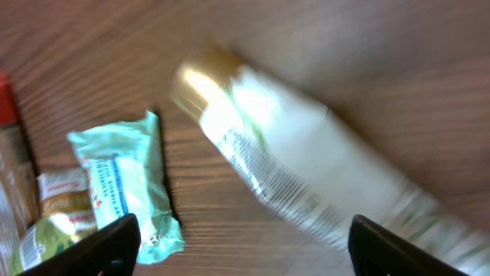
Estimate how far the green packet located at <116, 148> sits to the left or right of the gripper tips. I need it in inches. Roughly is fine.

left 4

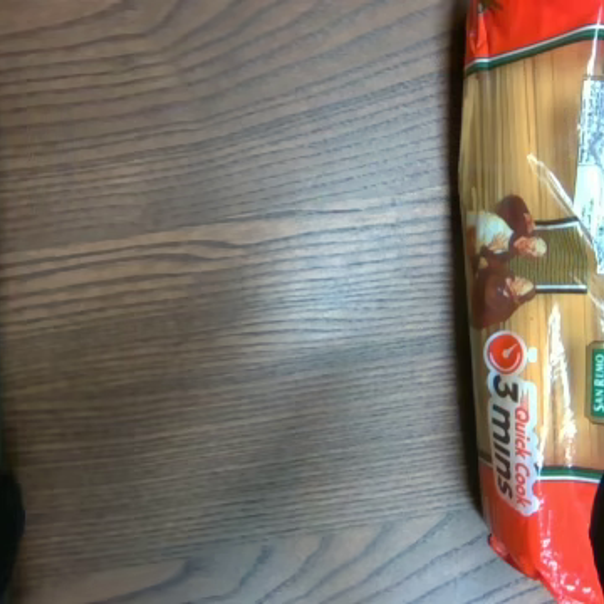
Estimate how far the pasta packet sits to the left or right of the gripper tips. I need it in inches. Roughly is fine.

right 4

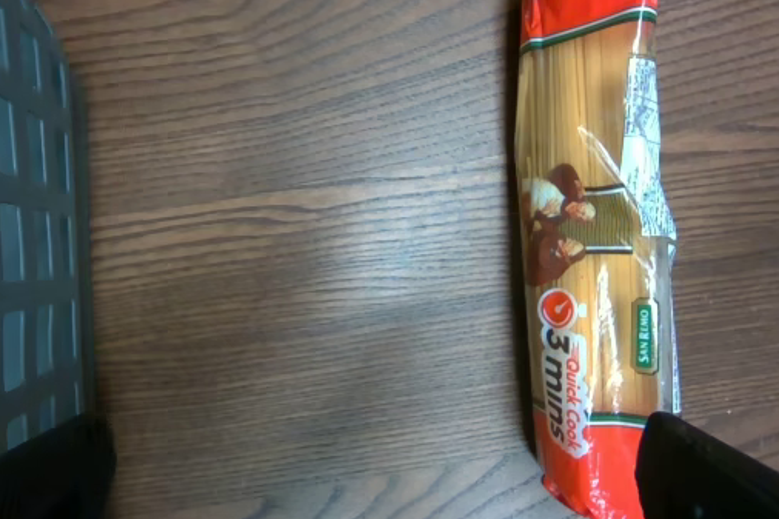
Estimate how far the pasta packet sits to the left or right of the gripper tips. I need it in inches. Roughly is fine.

right 4

